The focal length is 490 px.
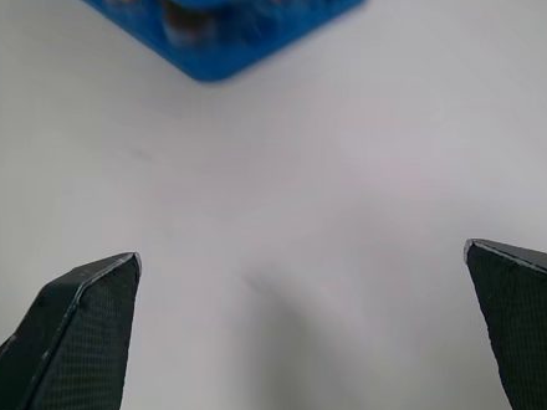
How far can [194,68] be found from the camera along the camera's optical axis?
0.253 metres

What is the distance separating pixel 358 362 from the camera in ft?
0.480

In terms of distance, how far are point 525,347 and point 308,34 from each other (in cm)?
23.4

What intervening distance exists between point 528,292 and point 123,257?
7.0cm

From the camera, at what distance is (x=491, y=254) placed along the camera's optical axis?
92 millimetres

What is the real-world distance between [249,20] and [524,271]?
0.734 ft

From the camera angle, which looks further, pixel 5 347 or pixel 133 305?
pixel 133 305

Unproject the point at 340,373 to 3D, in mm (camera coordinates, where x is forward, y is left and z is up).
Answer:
(145, -20, -51)

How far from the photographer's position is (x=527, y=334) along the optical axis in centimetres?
7.8

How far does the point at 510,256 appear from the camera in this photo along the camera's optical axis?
0.087 meters

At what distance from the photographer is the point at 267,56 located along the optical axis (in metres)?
0.268

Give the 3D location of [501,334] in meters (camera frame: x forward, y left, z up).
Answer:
(0.087, -0.041, -0.023)

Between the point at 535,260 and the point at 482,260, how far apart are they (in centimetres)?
1.4

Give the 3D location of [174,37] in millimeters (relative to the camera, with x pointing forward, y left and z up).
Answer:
(258, 51, 87)

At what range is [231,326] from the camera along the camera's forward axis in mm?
157

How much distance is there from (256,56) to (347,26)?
2.29 inches

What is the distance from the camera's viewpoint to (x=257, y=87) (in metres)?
0.251

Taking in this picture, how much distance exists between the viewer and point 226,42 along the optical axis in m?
0.262

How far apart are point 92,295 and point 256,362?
0.086m
